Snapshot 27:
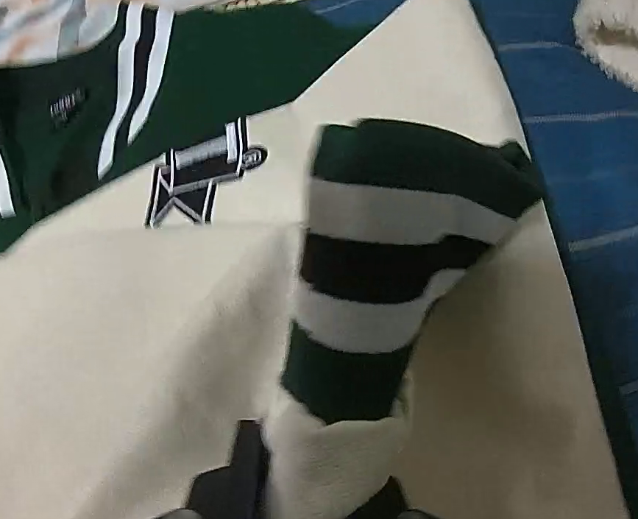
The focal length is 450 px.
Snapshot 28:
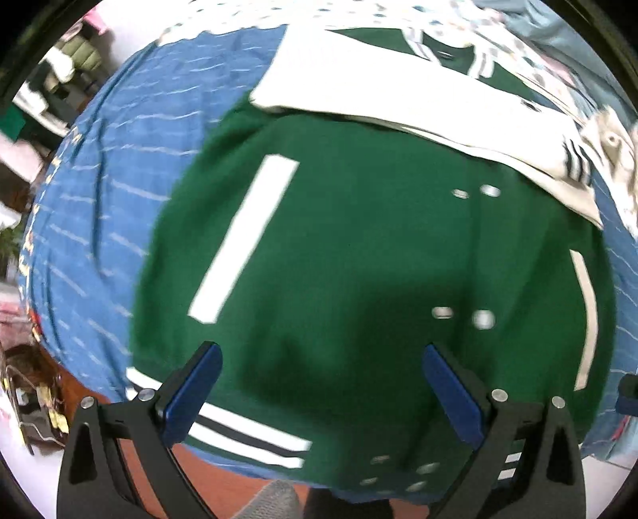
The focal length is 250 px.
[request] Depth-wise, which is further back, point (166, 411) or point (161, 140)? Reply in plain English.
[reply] The more distant is point (161, 140).
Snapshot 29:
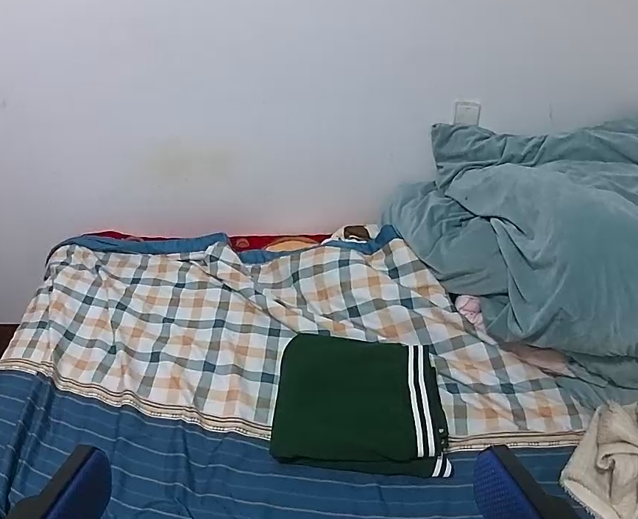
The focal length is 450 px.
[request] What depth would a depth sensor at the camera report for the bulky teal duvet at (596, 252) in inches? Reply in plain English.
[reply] Roughly 33.2 inches.
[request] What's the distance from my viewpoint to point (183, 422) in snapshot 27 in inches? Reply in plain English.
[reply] The camera is 5.1 inches from point (183, 422) in snapshot 27.
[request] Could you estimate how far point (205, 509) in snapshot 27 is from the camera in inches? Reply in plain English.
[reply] I'd estimate 2.7 inches.
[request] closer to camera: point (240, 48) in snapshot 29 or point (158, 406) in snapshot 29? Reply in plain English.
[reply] I'd say point (158, 406) in snapshot 29.
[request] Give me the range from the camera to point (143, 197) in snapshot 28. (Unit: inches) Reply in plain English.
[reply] Looks like 9.5 inches.
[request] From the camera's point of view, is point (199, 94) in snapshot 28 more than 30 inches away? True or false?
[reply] false
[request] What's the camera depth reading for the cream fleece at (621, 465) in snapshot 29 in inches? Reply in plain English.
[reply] The camera is 27.7 inches from the cream fleece at (621, 465) in snapshot 29.
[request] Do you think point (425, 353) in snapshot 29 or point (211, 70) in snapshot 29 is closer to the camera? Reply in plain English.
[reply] The nearer one is point (425, 353) in snapshot 29.
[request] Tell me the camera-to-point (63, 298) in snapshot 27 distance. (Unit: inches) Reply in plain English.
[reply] The camera is 6.2 inches from point (63, 298) in snapshot 27.
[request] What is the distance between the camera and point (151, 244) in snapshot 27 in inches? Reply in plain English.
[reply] Point (151, 244) in snapshot 27 sits about 6.3 inches away.
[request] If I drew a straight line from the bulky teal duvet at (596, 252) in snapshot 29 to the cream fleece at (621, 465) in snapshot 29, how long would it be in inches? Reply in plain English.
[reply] Looks like 17.9 inches.
